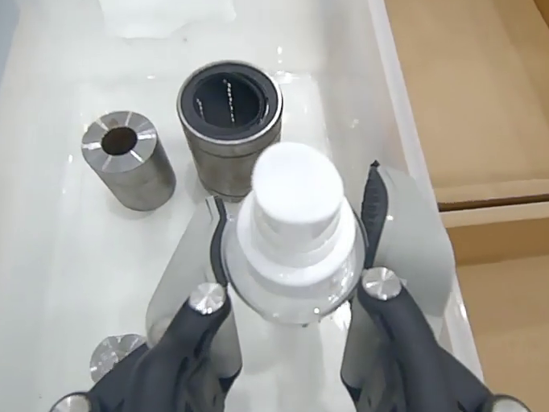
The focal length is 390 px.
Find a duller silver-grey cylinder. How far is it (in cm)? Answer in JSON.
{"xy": [127, 157], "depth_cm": 19.5}
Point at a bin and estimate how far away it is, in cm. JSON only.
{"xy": [386, 30], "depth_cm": 18.1}
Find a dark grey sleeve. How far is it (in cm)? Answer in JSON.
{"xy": [229, 110], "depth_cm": 21.6}
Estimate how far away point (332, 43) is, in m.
0.259
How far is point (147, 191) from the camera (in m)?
0.220
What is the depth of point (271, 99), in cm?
19.2
